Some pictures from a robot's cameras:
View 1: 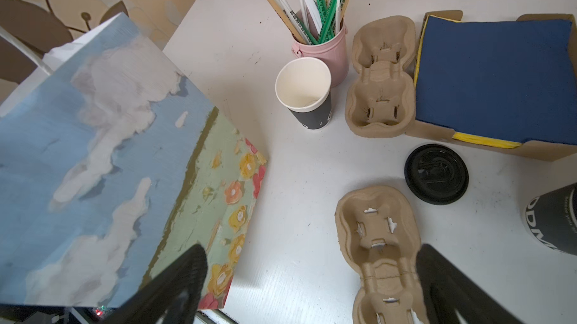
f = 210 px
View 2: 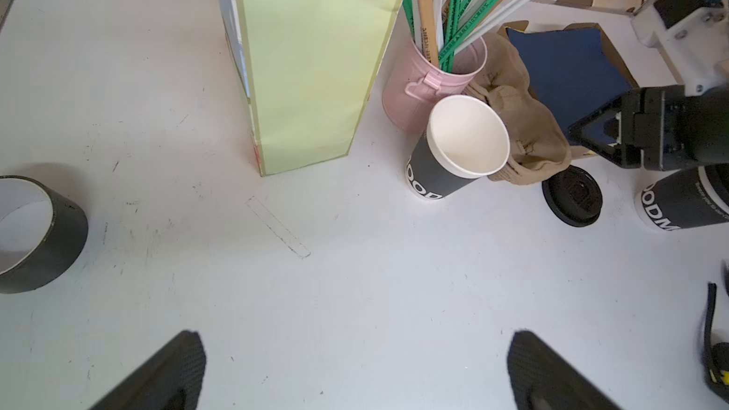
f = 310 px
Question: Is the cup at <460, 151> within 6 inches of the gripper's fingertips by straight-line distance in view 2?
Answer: no

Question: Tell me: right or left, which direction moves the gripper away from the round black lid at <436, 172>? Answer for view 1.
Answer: left

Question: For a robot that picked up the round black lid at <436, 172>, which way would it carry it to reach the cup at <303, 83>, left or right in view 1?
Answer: left

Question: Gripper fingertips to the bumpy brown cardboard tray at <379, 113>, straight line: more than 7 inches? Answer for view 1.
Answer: yes

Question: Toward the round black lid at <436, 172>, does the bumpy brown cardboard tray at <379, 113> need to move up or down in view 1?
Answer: down

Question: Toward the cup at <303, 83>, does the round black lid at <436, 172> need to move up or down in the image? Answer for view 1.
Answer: up

